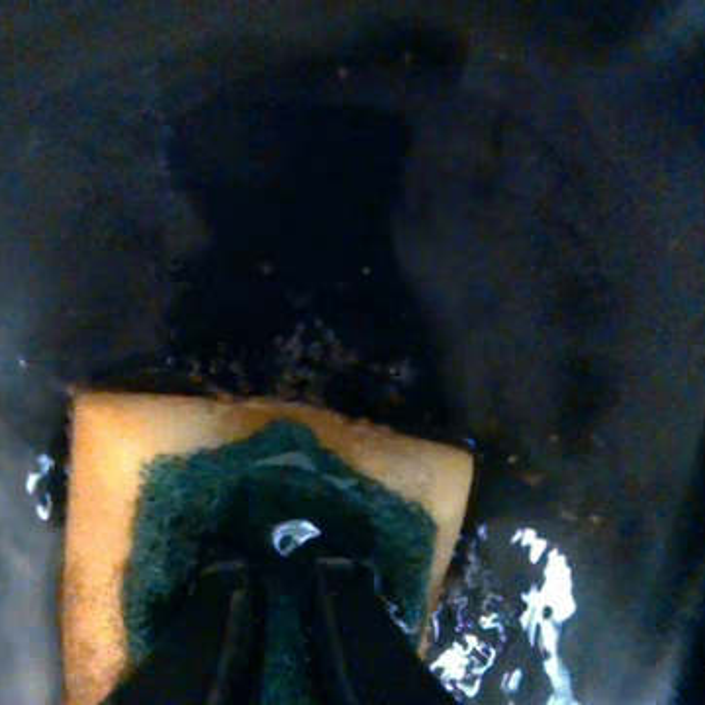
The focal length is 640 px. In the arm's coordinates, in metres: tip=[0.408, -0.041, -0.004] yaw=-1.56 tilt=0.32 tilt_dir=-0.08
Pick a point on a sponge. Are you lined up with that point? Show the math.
Sponge: at (114, 529)
Where the gripper would land: (279, 578)
Gap right in the picture ≈ -0.023 m
Gap up in the picture ≈ 0.011 m
Picture right, in the arm's axes = (cos(yaw), sin(yaw)) = (cos(-1.56), sin(-1.56)) = (0.011, -1.000)
Picture up, in the arm's axes = (-sin(yaw), cos(yaw)) = (1.000, 0.011)
Move = gap right × picture right + gap up × picture up = -0.023 × (0.011, -1.000) + 0.011 × (1.000, 0.011) = (0.011, 0.023) m
Goal = tip + move = (0.408, -0.041) + (0.011, 0.023) = (0.419, -0.018) m
Length of the move = √(0.011² + 0.023²) = 0.025 m
Lined up (within 0.02 m)? 0.025 ≥ 0.02, so no
